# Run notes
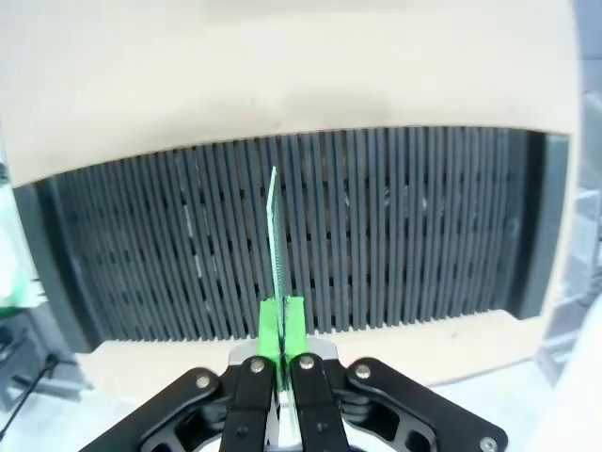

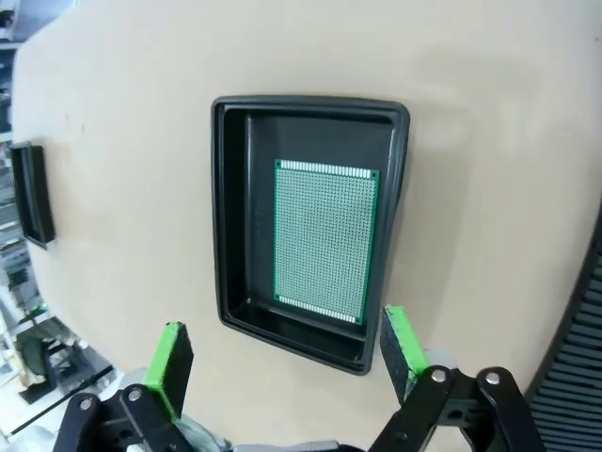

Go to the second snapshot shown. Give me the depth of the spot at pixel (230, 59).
244 millimetres
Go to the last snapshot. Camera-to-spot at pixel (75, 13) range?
324 millimetres
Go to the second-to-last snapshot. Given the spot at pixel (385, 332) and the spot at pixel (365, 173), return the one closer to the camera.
The spot at pixel (365, 173)
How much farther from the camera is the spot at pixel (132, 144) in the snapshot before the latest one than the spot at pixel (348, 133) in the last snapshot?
35 millimetres
